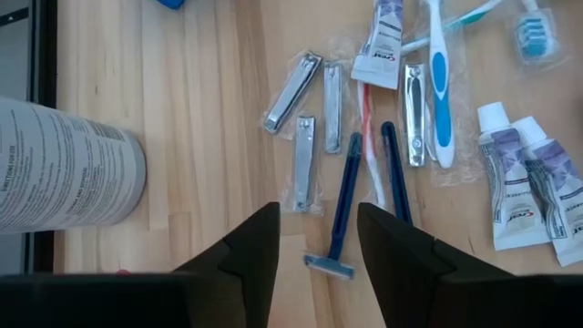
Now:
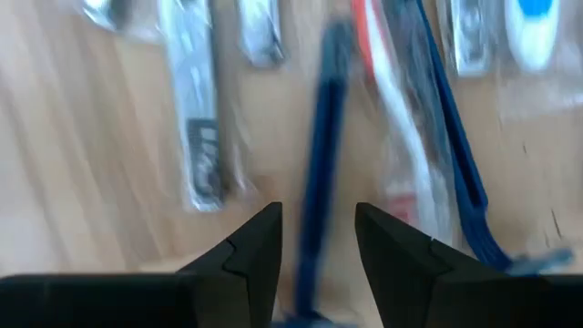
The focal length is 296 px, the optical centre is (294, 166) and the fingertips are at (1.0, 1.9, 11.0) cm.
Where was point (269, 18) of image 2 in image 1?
[336, 135]
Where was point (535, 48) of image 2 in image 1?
[443, 158]
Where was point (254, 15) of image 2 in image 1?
[331, 133]
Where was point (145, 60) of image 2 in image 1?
[283, 146]
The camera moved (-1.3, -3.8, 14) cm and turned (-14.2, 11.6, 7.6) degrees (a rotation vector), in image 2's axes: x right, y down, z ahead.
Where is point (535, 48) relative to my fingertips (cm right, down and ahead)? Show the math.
Match in image 1: (443, 158)
Lens distortion: small
Corrected for the turn = (443, 158) rotated by (14.2, -11.6, -7.6) degrees = (372, 71)
Disparity in x = 372 - 535 = -163 px
Pixels from centre = 372 - 294 = 78 px
Depth = (focal length * move right - pixels from centre * move ahead) / disparity = (296 * (-1.3) - 78 * 14) / (-163) = (-384.8 - 1092) / (-163) = -1476.8 / (-163) = 9.1 cm
Right of the camera = (x - centre x) * depth / focal length = (535 - 294) * 9.1 / 296 = 7.4 cm
Down from the camera = (y - centre y) * depth / focal length = (48 - 166) * 9.1 / 296 = -3.6 cm
From the fingertips = (right, down, depth) - fingertips = (7.4, -3.6, 9.1) - (1.0, 1.9, 11.0) = (6.4, -5.5, -1.9) cm
Between the fingers? no
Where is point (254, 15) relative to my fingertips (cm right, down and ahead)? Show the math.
Match in image 1: (331, 133)
Lens distortion: small, but the shift is too small to rely on once the turn is undone
Depth by eye: about 9.8 cm
Right of the camera = (x - centre x) * depth / focal length = (254 - 294) * 9.8 / 296 = -1.3 cm
Down from the camera = (y - centre y) * depth / focal length = (15 - 166) * 9.8 / 296 = -5.0 cm
From the fingertips = (right, down, depth) - fingertips = (-1.3, -5.0, 9.8) - (1.0, 1.9, 11.0) = (-2.3, -6.9, -1.2) cm
Between the fingers? no
